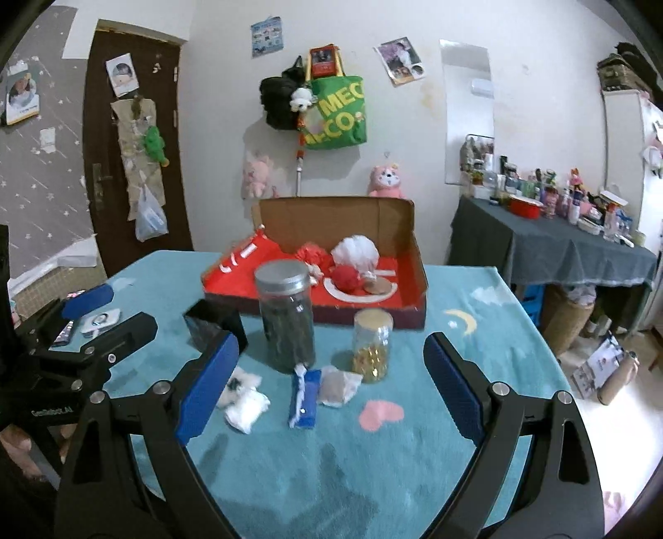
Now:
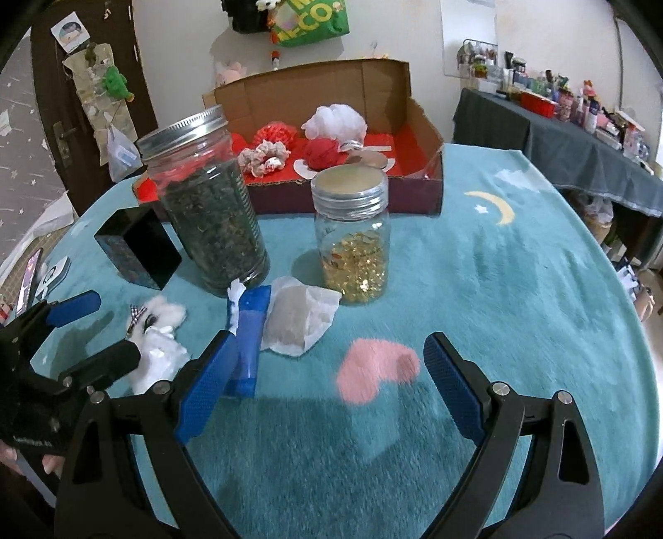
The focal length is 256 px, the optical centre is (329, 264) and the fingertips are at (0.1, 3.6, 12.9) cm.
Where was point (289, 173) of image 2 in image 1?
[322, 290]
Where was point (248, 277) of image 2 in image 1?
[306, 363]
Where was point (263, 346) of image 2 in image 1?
[318, 402]
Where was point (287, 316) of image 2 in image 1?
[332, 387]
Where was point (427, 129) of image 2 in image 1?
[420, 272]
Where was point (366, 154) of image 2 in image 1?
[377, 282]
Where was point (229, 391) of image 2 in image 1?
[299, 424]
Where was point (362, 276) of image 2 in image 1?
[374, 367]
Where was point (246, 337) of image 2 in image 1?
[309, 396]
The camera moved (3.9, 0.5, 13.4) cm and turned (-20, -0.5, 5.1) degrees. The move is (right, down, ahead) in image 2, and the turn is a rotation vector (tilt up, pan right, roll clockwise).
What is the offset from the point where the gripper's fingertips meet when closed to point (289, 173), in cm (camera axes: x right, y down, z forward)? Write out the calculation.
In image 1: (322, 290)
Lens distortion: too large to triangulate
Depth by eye ≈ 31.3 cm
Right of the camera ≈ -5.2 cm
Down from the camera ≈ -11.8 cm
From the fingertips = (right, down, depth) - fingertips = (-5.2, -11.8, 31.3) - (0.1, 3.6, 12.9) = (-5.3, -15.4, 18.4) cm
Would the fingertips close on that exact spot? no
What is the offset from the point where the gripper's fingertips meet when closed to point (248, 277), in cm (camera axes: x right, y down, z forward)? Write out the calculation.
In image 1: (306, 363)
Lens distortion: small
Without the rotation = (306, 363) rotated by (20, 0.5, -5.1) degrees = (314, 271)
Parallax in x = 314 - 248 = 66 px
Pixels from centre = 314 - 329 = -15 px
Depth = (focal length × move right - pixels from centre × move ahead) / parallax = (256 × 3.9 - (-15) × 13.4) / 66 = (998.4 - (-201)) / 66 = 1199.4 / 66 = 18.2 cm
Right of the camera ≈ -5.9 cm
Down from the camera ≈ 1.0 cm
From the fingertips = (right, down, depth) - fingertips = (-5.9, 1.0, 18.2) - (0.1, 3.6, 12.9) = (-6.0, -2.6, 5.3) cm
Would the fingertips close on that exact spot? no
